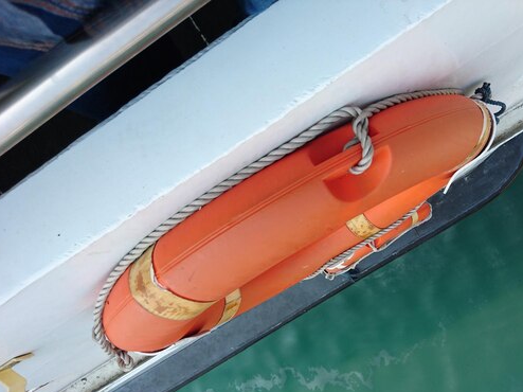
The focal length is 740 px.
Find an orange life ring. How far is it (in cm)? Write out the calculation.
Pixel: (290, 223)
Edge pixels: (106, 331), (484, 108)
Apparent size = sqrt((484 - 106)^2 + (331 - 108)^2) = 439 px
Actual size ≈ 71.0 cm
Depth = focal length * actual size / apparent size = 740 * 71.0 / 439 = 119.7 cm
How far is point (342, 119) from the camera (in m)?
1.181
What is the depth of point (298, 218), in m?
1.166
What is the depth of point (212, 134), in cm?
107.3
